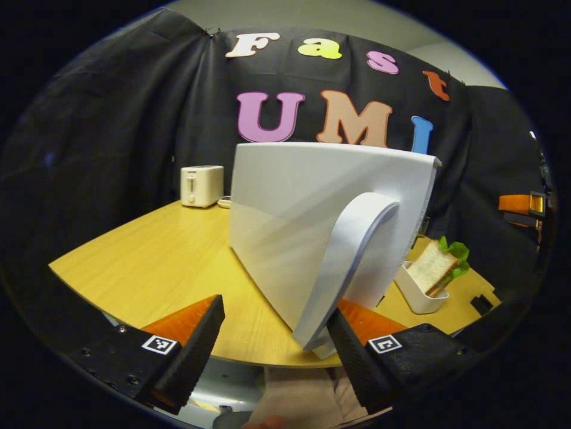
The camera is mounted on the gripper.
### 30 centimetres: is the spot at (266, 324) farther than that from the camera?
a. Yes b. No
b

### How far apart are the spot at (208, 140) and the spot at (238, 288) in real space, point to point?
a. 79.5 centimetres b. 55.5 centimetres
a

### Compute the depth of the spot at (238, 288) in camera coordinates.
a. 40.8 centimetres b. 27.0 centimetres
b

